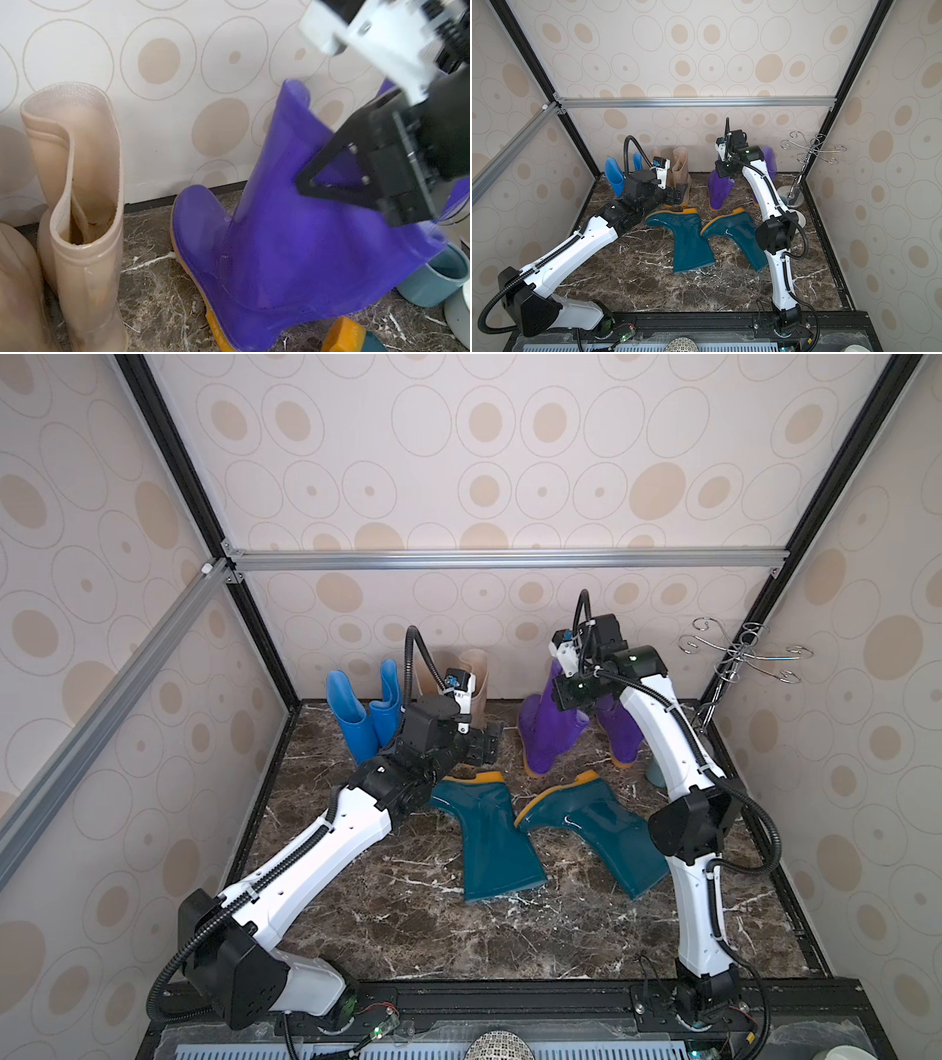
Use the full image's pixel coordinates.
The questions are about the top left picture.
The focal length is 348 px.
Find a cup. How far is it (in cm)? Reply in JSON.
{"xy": [434, 273], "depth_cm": 47.0}
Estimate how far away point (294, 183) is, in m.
0.278
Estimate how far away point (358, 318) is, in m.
0.497
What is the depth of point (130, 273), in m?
0.495
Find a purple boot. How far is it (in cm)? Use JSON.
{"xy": [278, 258], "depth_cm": 31.2}
